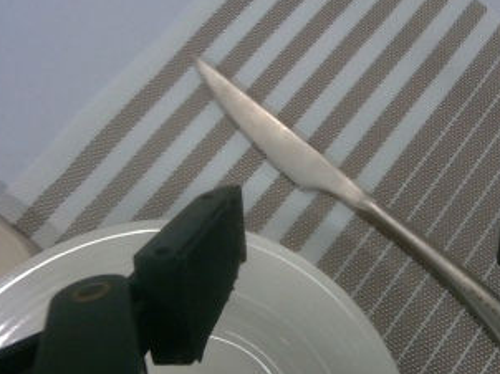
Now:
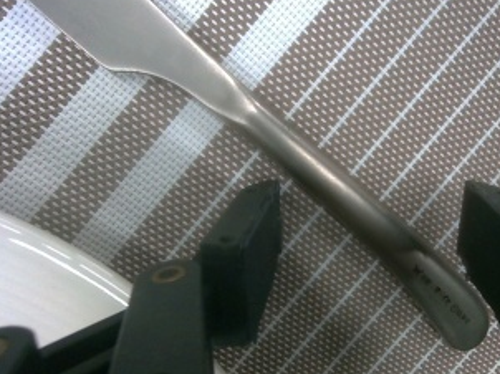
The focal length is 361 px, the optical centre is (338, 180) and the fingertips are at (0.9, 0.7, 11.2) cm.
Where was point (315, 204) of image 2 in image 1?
[406, 255]
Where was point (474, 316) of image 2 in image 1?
out of view
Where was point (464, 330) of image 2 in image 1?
out of view
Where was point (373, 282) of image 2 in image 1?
[446, 305]
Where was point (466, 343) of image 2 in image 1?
out of view
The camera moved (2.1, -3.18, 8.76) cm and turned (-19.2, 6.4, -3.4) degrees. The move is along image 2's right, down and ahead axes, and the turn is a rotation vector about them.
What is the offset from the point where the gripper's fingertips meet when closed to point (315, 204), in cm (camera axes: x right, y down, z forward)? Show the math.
In image 1: (406, 255)
Lens distortion: small
Corrected for the turn = (406, 255) rotated by (19.2, -6.4, 3.4) degrees = (363, 135)
Shift in y = 135 − 204 = -69 px
Pixels from centre = 135 − 180 = -45 px
Depth = (focal length × move down − pixels from centre × move ahead) ÷ shift = (361 × (-3.18) − (-45) × 8.76) ÷ (-69) = (-1147.98 − (-394.2)) ÷ (-69) = -753.78 ÷ (-69) = 10.9 cm
Right of the camera = (x − centre x) × depth ÷ focal length = (315 − 338) × 10.9 ÷ 361 = -0.7 cm
Down from the camera = (y − centre y) × depth ÷ focal length = (204 − 180) × 10.9 ÷ 361 = 0.7 cm
From the fingertips = (right, down, depth) − fingertips = (-0.7, 0.7, 10.9) − (0.9, 0.7, 11.2) = (-1.6, 0.0, -0.3) cm
Between the fingers? yes
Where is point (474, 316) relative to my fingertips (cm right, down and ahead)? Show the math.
In image 1: out of view, so can't triangulate
Estimated depth ≈ 11.8 cm
Right of the camera = (x − centre x) × depth ÷ focal length = (474 − 338) × 11.8 ÷ 361 = 4.4 cm
Down from the camera = (y − centre y) × depth ÷ focal length = (316 − 180) × 11.8 ÷ 361 = 4.4 cm
From the fingertips = (right, down, depth) − fingertips = (4.4, 4.4, 11.8) − (0.9, 0.7, 11.2) = (3.5, 3.7, 0.6) cm
Between the fingers? no
